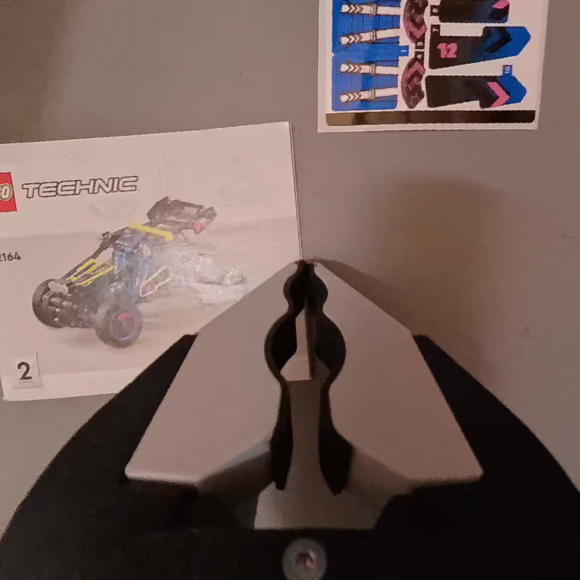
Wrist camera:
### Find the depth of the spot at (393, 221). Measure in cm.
15.1cm

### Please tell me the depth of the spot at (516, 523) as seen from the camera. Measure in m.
0.055m

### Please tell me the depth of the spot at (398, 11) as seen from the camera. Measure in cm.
14.3cm

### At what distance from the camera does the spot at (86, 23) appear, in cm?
15.4cm

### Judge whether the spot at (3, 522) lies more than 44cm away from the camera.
no

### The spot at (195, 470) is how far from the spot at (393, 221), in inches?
4.7in

